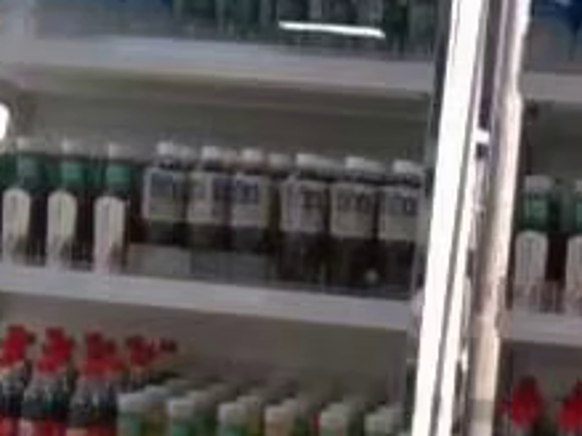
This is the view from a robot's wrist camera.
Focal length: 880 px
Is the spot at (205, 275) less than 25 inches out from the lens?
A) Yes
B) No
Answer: B)
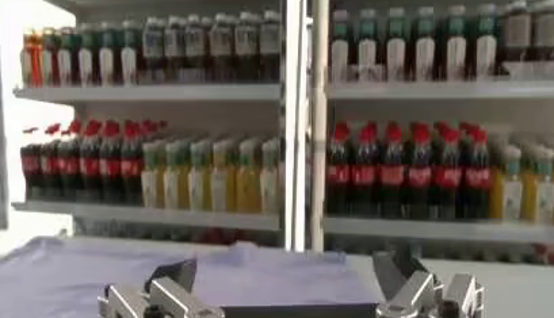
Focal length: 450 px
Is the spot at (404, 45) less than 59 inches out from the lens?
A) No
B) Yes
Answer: B)
